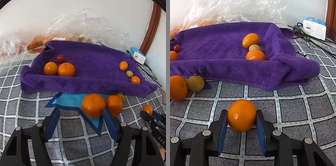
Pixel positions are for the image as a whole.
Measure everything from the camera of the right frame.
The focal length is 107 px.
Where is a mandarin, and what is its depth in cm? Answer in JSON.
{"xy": [241, 115], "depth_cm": 10.0}
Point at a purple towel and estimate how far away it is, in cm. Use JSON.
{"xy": [222, 68], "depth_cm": 15.5}
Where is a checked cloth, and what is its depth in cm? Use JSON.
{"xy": [291, 111], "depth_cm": 12.4}
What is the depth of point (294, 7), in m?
0.338
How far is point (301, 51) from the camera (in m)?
0.207
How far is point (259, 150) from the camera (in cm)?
9.9
